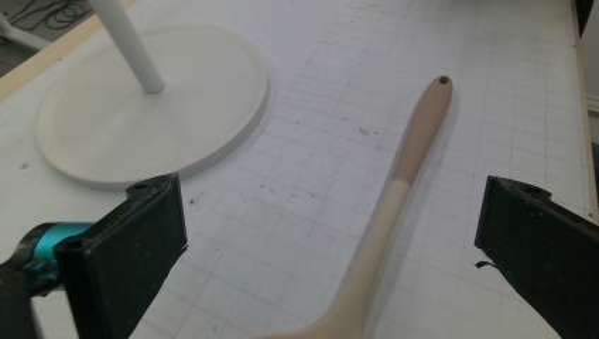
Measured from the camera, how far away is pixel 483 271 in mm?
188

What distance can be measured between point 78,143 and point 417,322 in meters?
0.282

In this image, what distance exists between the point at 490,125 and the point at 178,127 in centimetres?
26.0

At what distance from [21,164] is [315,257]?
0.255 meters

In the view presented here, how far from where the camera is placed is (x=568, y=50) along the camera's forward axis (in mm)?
303

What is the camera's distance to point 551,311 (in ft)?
0.231

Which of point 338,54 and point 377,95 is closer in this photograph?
point 377,95

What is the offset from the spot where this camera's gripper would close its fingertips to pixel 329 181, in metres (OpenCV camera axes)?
(0.013, 0.001, 0.117)

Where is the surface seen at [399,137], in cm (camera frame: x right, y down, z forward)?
(8.1, -2.6, 25.1)

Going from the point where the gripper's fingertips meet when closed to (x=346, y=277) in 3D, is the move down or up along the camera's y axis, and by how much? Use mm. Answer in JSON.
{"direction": "down", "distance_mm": 60}

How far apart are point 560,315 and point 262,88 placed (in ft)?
0.825

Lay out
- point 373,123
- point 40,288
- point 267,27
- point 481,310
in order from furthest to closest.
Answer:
point 267,27 → point 373,123 → point 481,310 → point 40,288

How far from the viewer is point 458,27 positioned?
334 mm

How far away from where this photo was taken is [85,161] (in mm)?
238

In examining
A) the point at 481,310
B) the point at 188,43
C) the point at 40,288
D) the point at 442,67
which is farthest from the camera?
the point at 188,43

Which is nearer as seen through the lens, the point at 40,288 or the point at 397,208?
the point at 40,288

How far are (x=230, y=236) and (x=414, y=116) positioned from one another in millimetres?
178

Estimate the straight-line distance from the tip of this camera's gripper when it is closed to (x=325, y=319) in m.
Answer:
0.102

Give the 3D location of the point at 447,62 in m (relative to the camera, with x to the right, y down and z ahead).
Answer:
(0.146, -0.106, 0.301)

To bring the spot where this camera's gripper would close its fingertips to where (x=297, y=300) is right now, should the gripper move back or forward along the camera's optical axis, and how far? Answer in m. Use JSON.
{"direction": "forward", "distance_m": 0.070}

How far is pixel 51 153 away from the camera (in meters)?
0.245

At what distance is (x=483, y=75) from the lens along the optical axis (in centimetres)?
28.8

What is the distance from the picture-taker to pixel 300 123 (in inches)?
10.39

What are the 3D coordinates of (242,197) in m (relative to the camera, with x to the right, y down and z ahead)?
(-0.042, 0.020, 0.226)

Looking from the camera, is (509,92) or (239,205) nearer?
(239,205)

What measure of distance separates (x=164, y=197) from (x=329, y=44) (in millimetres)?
291

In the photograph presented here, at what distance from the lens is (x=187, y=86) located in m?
0.282
